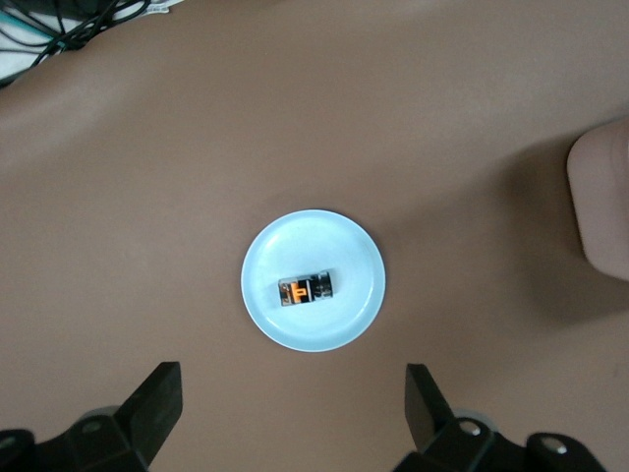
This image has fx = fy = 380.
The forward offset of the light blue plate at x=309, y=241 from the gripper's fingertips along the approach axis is 34.0 cm.
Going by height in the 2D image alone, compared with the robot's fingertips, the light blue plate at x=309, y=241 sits higher.
